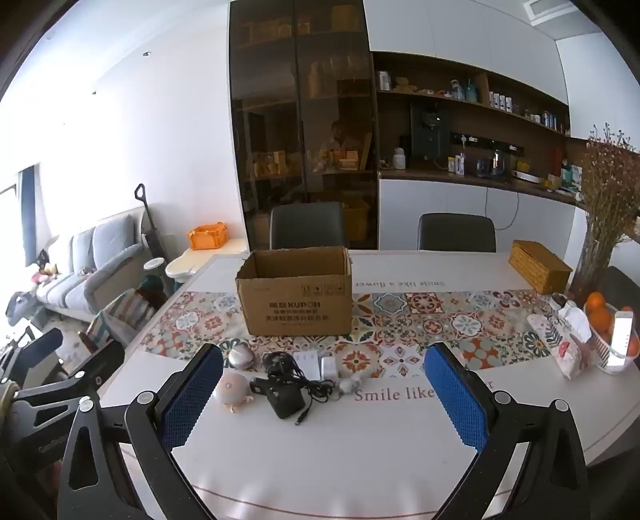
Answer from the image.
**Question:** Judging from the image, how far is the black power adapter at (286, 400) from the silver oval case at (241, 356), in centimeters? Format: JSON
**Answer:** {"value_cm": 15.3}

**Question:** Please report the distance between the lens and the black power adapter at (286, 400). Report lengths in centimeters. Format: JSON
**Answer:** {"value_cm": 34.5}

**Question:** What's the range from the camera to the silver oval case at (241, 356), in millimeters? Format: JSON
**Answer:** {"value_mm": 452}

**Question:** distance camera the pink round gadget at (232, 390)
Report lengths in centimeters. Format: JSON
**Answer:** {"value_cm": 37.3}

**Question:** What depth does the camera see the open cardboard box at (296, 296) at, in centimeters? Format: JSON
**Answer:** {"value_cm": 47.6}

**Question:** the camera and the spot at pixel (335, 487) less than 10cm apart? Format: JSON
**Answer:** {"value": false}

